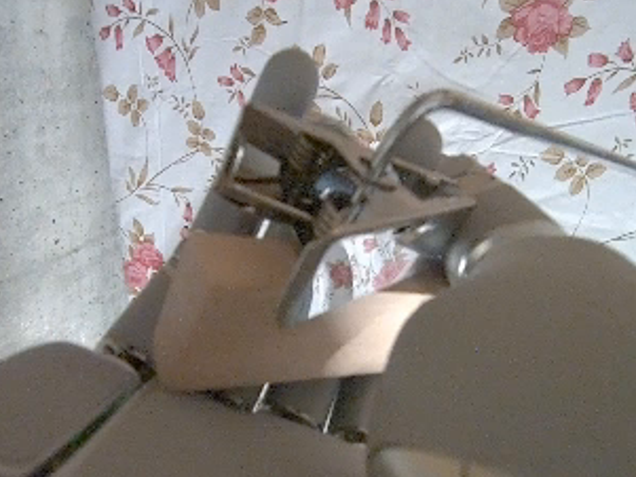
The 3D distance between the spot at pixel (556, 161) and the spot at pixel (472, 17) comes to 181 mm.
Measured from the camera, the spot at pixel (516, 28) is 555 mm away.
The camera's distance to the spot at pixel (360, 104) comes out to 619 mm.
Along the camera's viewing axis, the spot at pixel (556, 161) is 577 mm out.
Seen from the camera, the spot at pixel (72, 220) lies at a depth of 825 mm.
